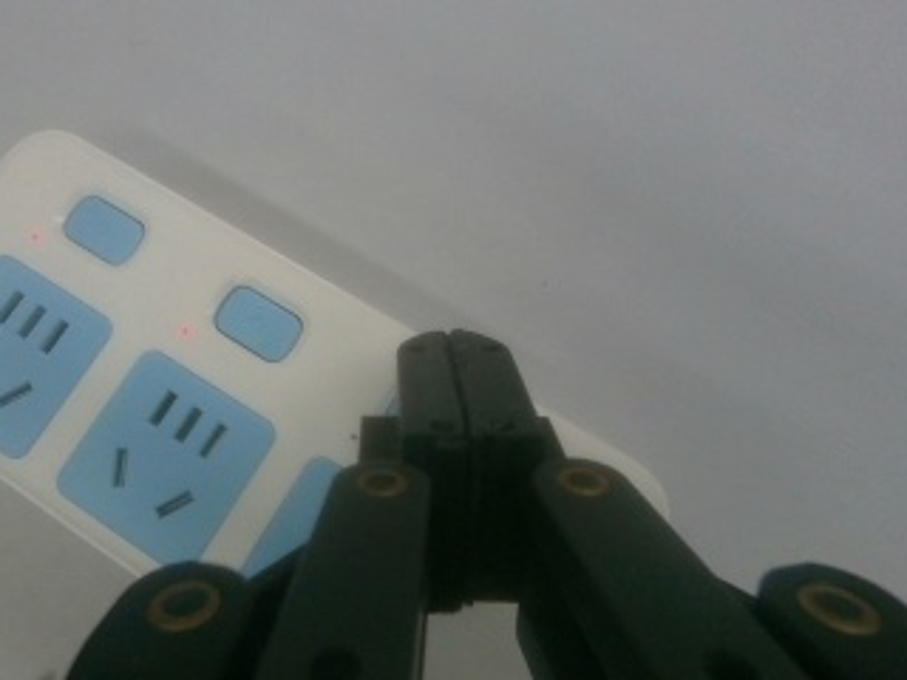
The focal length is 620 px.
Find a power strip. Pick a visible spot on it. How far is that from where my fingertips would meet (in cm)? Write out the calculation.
Where the fingertips would meet: pixel (441, 375), depth ≈ 11.2 cm
Power strip: pixel (154, 375), depth ≈ 12.8 cm
Forward = object depth - fingertip depth = 12.8 - 11.2 = 1.6 cm
Right of the fingertips ≈ -5.9 cm
Down from the fingertips ≈ 0.1 cm
Total distance = √(forward² + right² + down²) = √(1.6² + (-5.9)² + 0.1²) = 6.1 cm
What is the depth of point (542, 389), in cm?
15.5
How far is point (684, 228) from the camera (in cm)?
16.3
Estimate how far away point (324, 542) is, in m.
0.062
